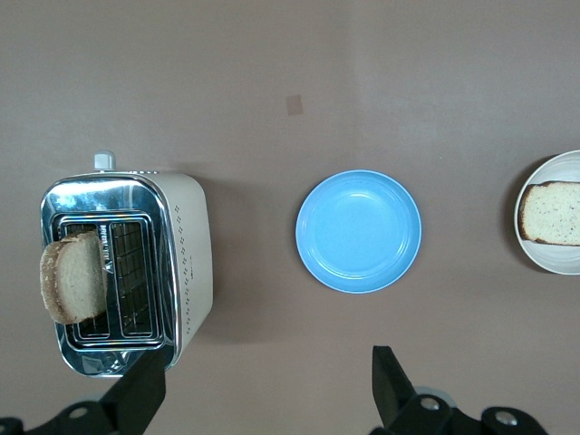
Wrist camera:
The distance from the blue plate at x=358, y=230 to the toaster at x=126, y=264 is 34 centimeters.
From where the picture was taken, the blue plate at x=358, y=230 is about 57 centimeters away.
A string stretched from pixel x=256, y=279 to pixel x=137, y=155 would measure 28 centimeters.
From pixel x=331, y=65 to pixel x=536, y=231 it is 42 centimeters.
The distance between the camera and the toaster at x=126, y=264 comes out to 42 centimeters.
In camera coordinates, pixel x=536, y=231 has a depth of 56 centimeters.
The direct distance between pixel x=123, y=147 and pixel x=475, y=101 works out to 57 centimeters.
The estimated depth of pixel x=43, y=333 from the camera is 61 centimeters.
